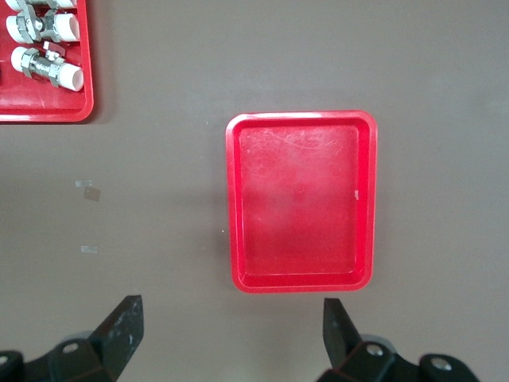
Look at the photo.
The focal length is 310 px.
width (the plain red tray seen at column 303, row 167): 259 millimetres.
